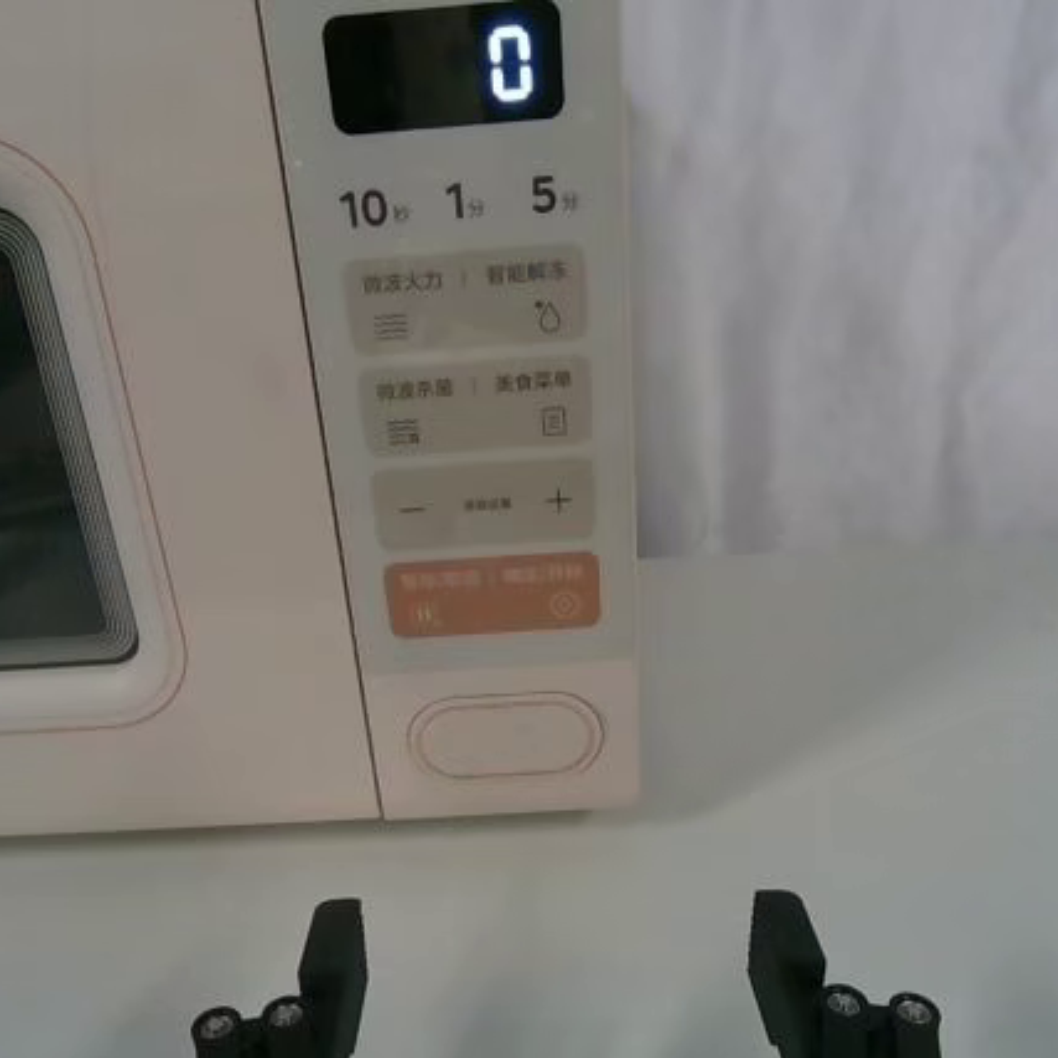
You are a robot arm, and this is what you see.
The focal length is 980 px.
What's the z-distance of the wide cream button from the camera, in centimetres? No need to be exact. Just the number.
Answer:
29
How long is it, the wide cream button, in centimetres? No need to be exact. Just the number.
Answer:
6
